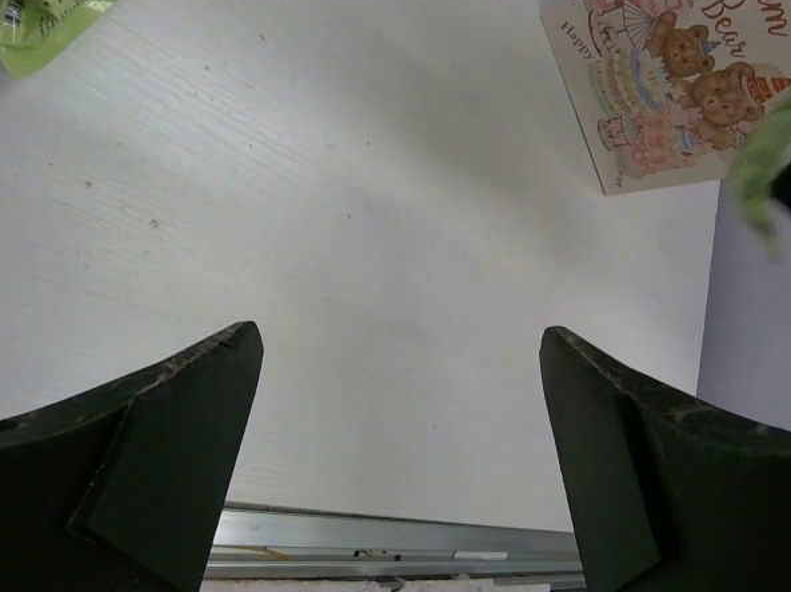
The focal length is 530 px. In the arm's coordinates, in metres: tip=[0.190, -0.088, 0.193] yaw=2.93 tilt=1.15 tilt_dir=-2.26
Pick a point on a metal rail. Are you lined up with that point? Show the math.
Metal rail: at (387, 559)
Spot straight below the gripper: (169, 323)
Error right in the picture ≈ 0.162 m
Error up in the picture ≈ -0.177 m
Picture right, in the arm's axes = (cos(yaw), sin(yaw)) = (cos(2.93), sin(2.93)) = (-0.978, 0.210)
Picture up, in the arm's axes = (-sin(yaw), cos(yaw)) = (-0.210, -0.978)
Move = error right × picture right + error up × picture up = 0.162 × (-0.978, 0.210) + (-0.177) × (-0.210, -0.978) = (-0.121, 0.207) m
Target = tip + move = (0.190, -0.088) + (-0.121, 0.207) = (0.069, 0.119) m
Length of the move = √((-0.121)² + 0.207²) = 0.240 m
Lined up (within 0.02 m)? 0.240 ≥ 0.02, so no
